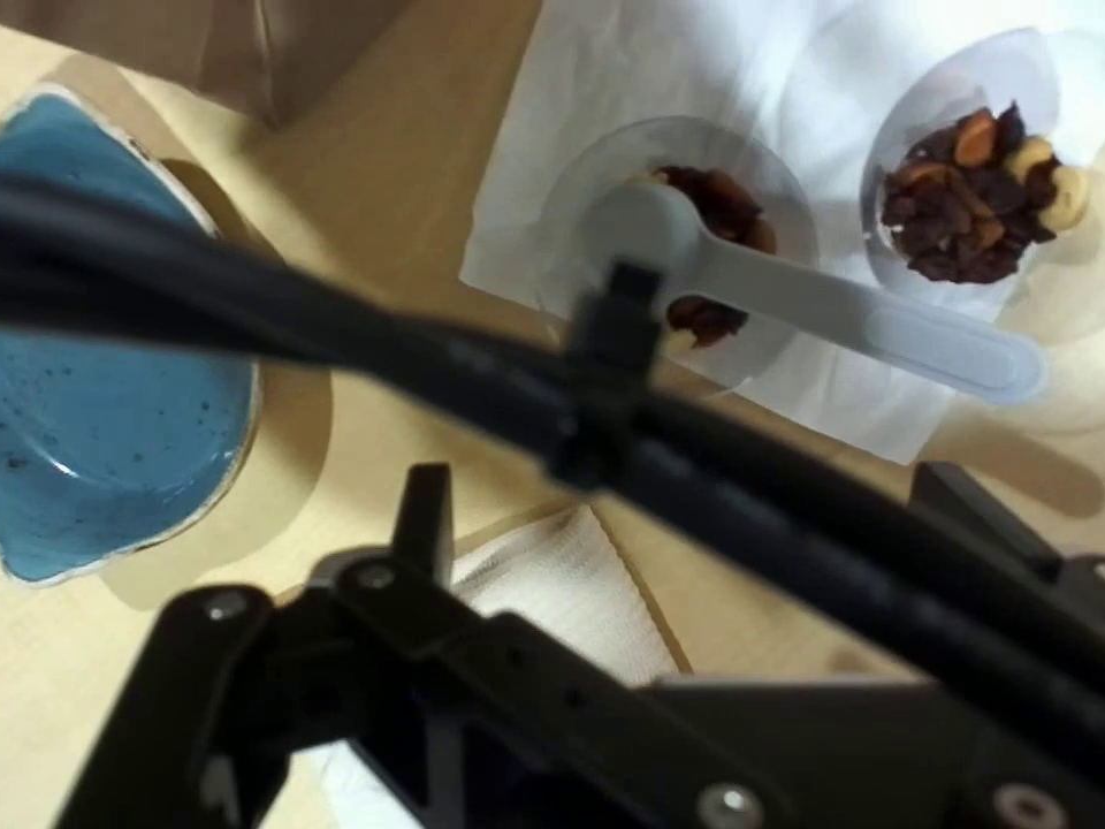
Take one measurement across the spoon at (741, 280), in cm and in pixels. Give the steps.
Physical size ≈ 14.5 cm
Endpoints: (585, 215), (1025, 400)
Size in the image = √((1025 − 585)² + (400 − 215)²) = 477 px
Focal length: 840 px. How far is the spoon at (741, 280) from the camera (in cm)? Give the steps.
Distance = focal length × physical size ÷ size in the image = 840 × 14.5 ÷ 477 = 25.5 cm
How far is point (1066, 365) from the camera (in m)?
0.31
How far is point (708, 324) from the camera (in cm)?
29.7
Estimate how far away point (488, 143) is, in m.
0.34
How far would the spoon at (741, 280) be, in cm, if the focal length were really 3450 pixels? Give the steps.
Distance = focal length × physical size ÷ size in the image = 3450 × 14.5 ÷ 477 = 104.9 cm
